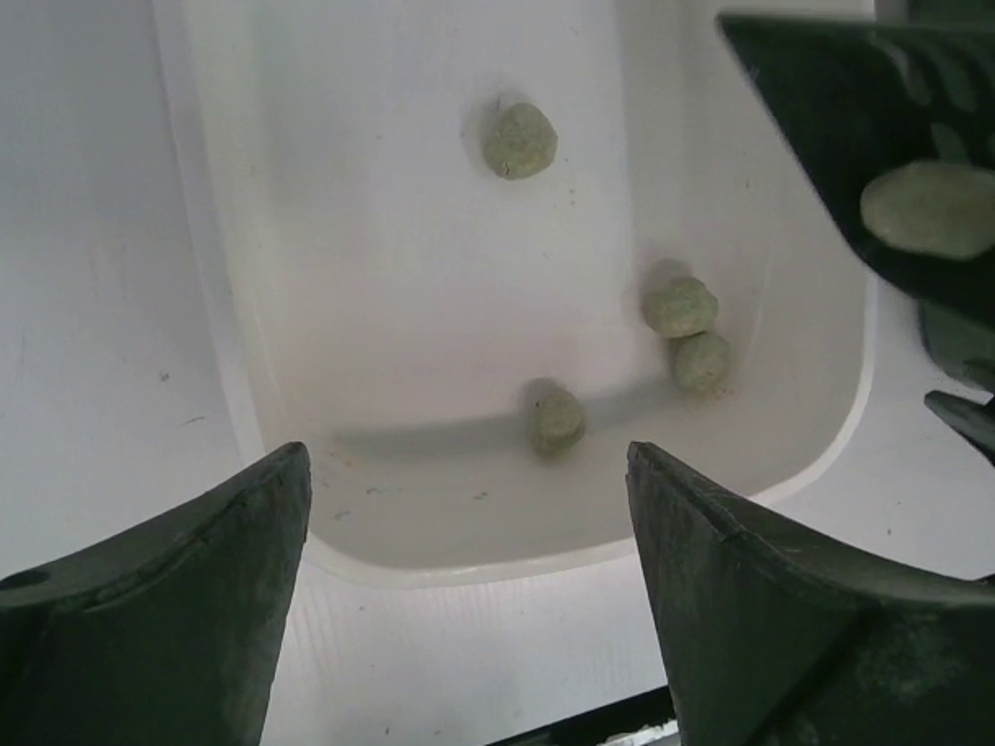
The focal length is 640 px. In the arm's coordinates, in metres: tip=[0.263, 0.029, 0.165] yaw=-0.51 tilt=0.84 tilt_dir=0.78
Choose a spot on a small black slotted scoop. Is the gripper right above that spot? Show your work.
Small black slotted scoop: at (840, 133)
Going straight down, the gripper lands at: (374, 394)
Offset right in the image ≈ 0.095 m
Offset up in the image ≈ 0.080 m
Image right, in the arm's axes = (cos(yaw), sin(yaw)) = (cos(-0.51), sin(-0.51)) = (0.873, -0.488)
Image up, in the arm's axes = (-sin(yaw), cos(yaw)) = (0.488, 0.873)
Move = offset right × image right + offset up × image up = 0.095 × (0.873, -0.488) + 0.080 × (0.488, 0.873) = (0.122, 0.023) m
Goal = tip + move = (0.263, 0.029) + (0.122, 0.023) = (0.385, 0.052) m
Distance to move = √(0.122² + 0.023²) = 0.124 m
Lined up (within 0.02 m)? 0.124 ≥ 0.02, so no
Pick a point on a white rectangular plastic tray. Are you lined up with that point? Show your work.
White rectangular plastic tray: at (390, 296)
Going straight down, the gripper lands at: (374, 394)
Offset right in the image ≈ 0.008 m
Offset up in the image ≈ 0.046 m
Image right, in the arm's axes = (cos(yaw), sin(yaw)) = (cos(-0.51), sin(-0.51)) = (0.873, -0.488)
Image up, in the arm's axes = (-sin(yaw), cos(yaw)) = (0.488, 0.873)
Move = offset right × image right + offset up × image up = 0.008 × (0.873, -0.488) + 0.046 × (0.488, 0.873) = (0.029, 0.036) m
Goal = tip + move = (0.263, 0.029) + (0.029, 0.036) = (0.292, 0.065) m
Distance to move = √(0.029² + 0.036²) = 0.046 m
Lined up (within 0.02 m)? 0.046 ≥ 0.02, so no
